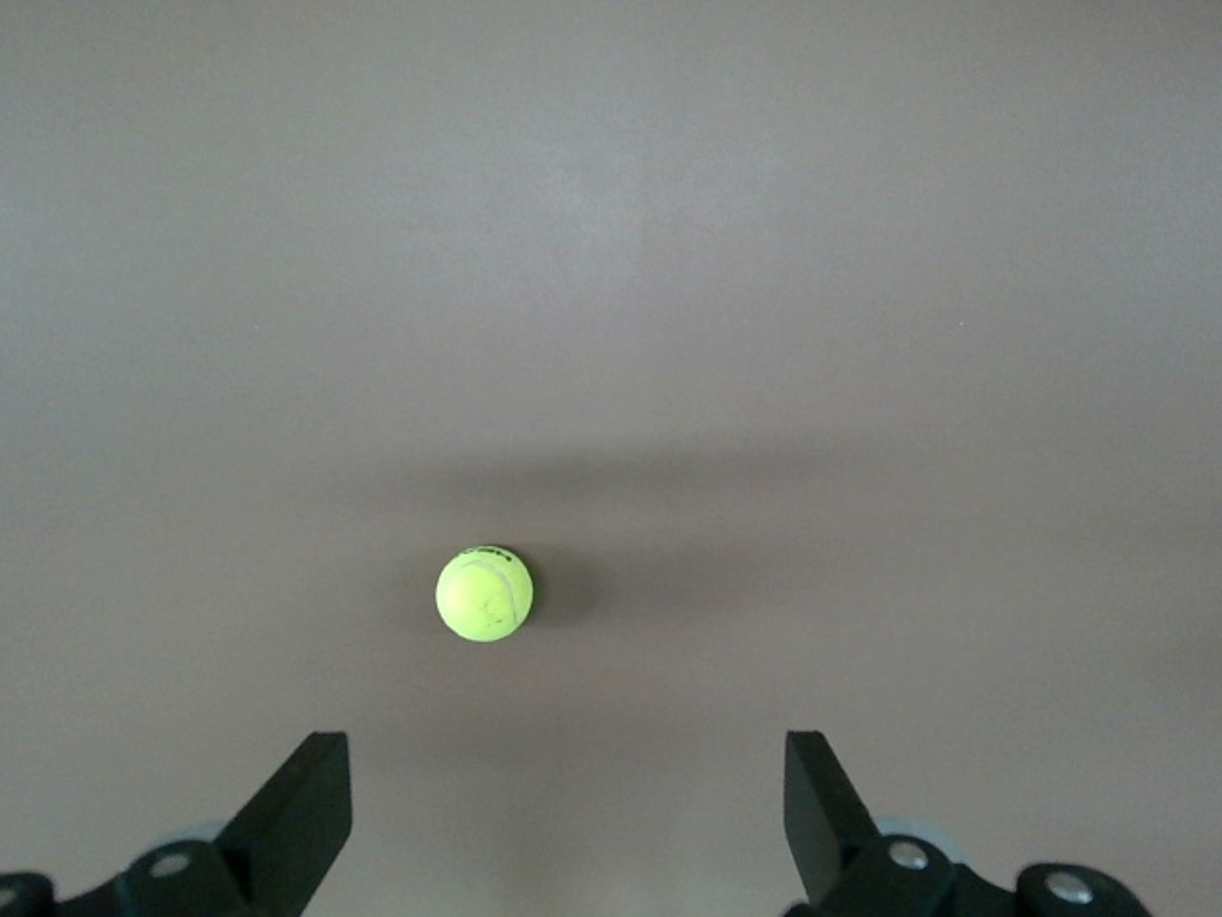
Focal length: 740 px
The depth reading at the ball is 48.1 centimeters.
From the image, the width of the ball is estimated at 6.6 centimeters.
